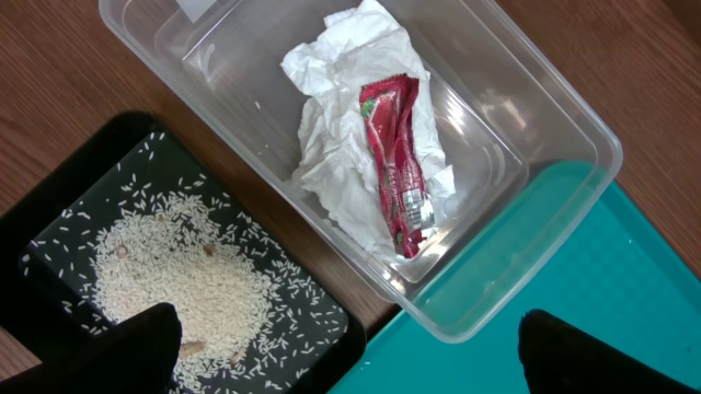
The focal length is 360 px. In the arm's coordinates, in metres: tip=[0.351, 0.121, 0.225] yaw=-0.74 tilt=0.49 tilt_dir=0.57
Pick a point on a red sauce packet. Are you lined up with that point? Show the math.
Red sauce packet: at (388, 96)
Going straight down, the gripper lands at: (316, 238)
Offset right in the image ≈ 0.050 m
Offset up in the image ≈ 0.114 m
Image right, in the arm's axes = (cos(yaw), sin(yaw)) = (cos(-0.74), sin(-0.74)) = (0.738, -0.674)
Image up, in the arm's axes = (-sin(yaw), cos(yaw)) = (0.674, 0.738)
Move = offset right × image right + offset up × image up = 0.050 × (0.738, -0.674) + 0.114 × (0.674, 0.738) = (0.114, 0.050) m
Target = tip + move = (0.351, 0.121) + (0.114, 0.050) = (0.465, 0.171) m
Length of the move = √(0.114² + 0.050²) = 0.124 m
Lined up (within 0.02 m)? 0.124 ≥ 0.02, so no
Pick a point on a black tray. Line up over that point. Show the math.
Black tray: at (133, 149)
Going straight down, the gripper lands at: (316, 238)
Offset right in the image ≈ -0.158 m
Offset up in the image ≈ 0.077 m
Image right, in the arm's axes = (cos(yaw), sin(yaw)) = (cos(-0.74), sin(-0.74)) = (0.738, -0.674)
Image up, in the arm's axes = (-sin(yaw), cos(yaw)) = (0.674, 0.738)
Move = offset right × image right + offset up × image up = -0.158 × (0.738, -0.674) + 0.077 × (0.674, 0.738) = (-0.065, 0.163) m
Target = tip + move = (0.351, 0.121) + (-0.065, 0.163) = (0.286, 0.284) m
Length of the move = √((-0.065)² + 0.163²) = 0.175 m
Lined up already (within 0.02 m)? 0.175 ≥ 0.02, so no
